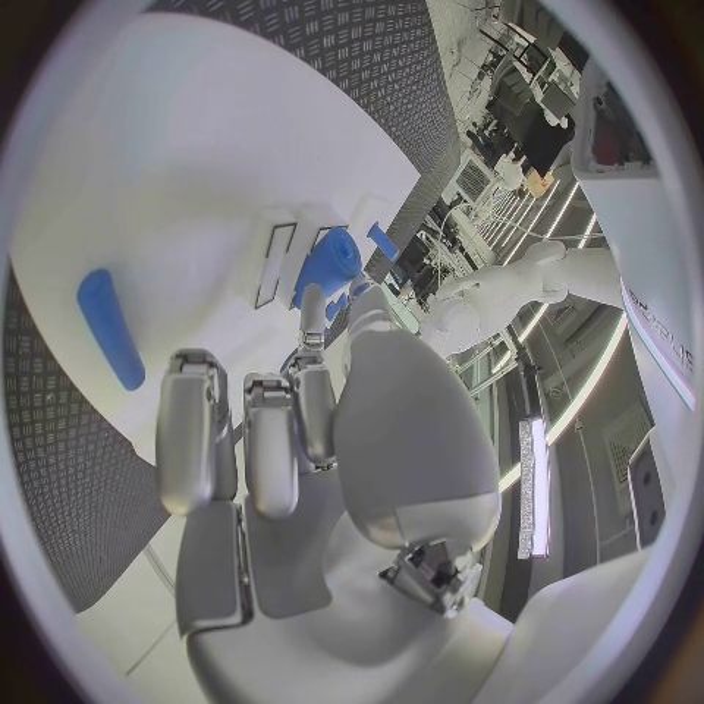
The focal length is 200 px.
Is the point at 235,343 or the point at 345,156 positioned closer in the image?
the point at 345,156

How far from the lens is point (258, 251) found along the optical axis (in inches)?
4.08

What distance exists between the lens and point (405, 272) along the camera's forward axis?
1.679 m

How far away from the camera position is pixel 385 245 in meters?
0.228

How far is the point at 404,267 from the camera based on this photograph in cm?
166.8

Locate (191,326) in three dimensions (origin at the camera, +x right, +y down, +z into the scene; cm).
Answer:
(-9.3, -1.2, 9.8)

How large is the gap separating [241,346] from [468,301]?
0.376 meters

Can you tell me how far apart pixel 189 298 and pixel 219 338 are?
1.93 inches

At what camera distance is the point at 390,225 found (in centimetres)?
31.5

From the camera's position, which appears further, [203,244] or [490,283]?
[490,283]

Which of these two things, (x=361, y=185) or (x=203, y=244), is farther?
(x=361, y=185)

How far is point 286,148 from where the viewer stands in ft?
0.254

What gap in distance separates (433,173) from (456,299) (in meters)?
0.206

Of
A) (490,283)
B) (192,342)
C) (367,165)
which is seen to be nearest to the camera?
(192,342)

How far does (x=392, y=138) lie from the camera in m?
0.137

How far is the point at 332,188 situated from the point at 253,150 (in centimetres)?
7.5

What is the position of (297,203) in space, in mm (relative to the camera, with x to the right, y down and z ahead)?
(-31, -76, 111)

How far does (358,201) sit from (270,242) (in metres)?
0.112

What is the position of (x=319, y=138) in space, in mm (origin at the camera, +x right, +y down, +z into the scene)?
(-15, -97, 87)

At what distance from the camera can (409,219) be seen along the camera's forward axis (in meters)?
0.400

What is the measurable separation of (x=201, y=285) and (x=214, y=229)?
1.07 inches

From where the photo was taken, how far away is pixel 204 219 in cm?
6.8

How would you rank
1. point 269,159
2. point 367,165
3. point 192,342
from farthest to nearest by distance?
point 367,165
point 192,342
point 269,159
